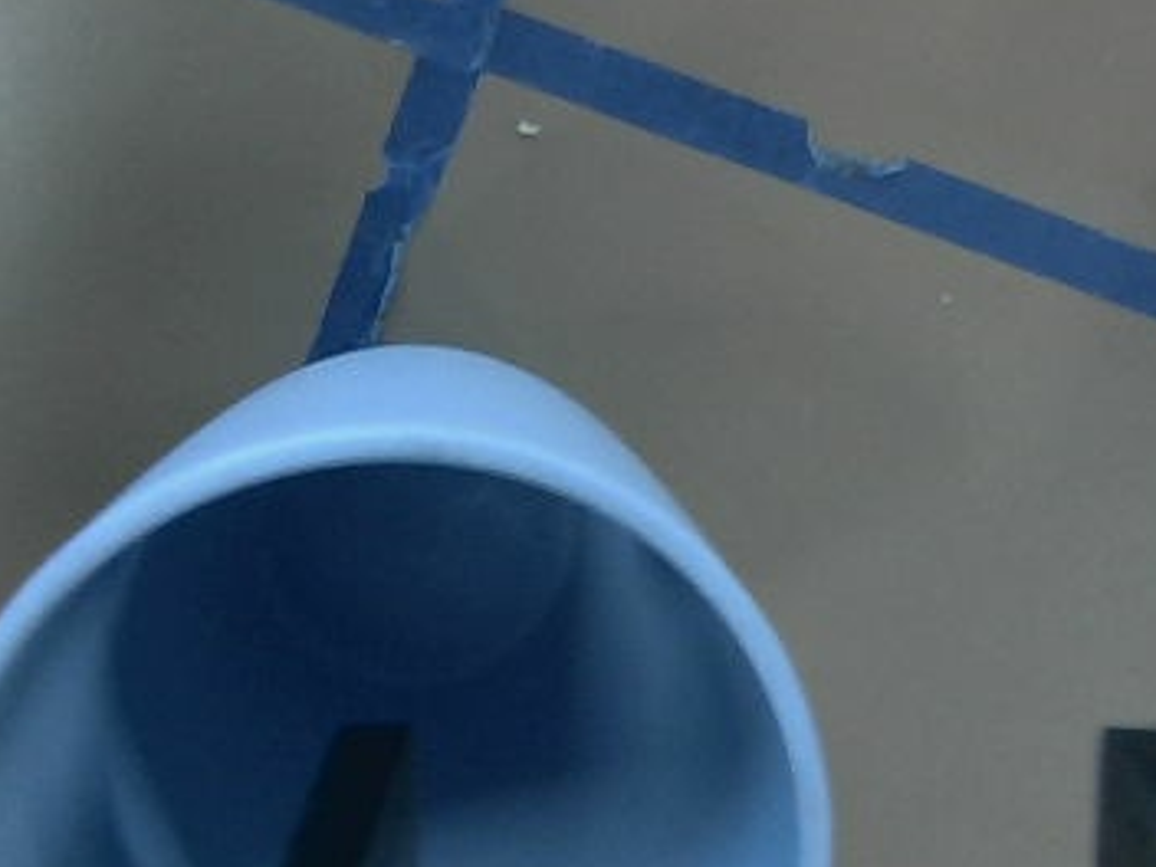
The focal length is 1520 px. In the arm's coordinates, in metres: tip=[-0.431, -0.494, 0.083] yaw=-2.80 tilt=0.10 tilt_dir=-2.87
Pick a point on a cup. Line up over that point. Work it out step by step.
Cup: pixel (405, 540)
Going straight down, the gripper lands at: (747, 797)
Error right in the picture ≈ -0.038 m
Error up in the picture ≈ 0.006 m
Picture right, in the arm's axes = (cos(yaw), sin(yaw)) = (cos(-2.80), sin(-2.80)) = (-0.942, -0.335)
Picture up, in the arm's axes = (-sin(yaw), cos(yaw)) = (0.335, -0.942)
Move = error right × picture right + error up × picture up = -0.038 × (-0.942, -0.335) + 0.006 × (0.335, -0.942) = (0.038, 0.007) m
Target = tip + move = (-0.431, -0.494) + (0.038, 0.007) = (-0.393, -0.487) m
Length of the move = √(0.038² + 0.007²) = 0.039 m
Lined up to begin with (within 0.02 m)? 0.039 ≥ 0.02, so no
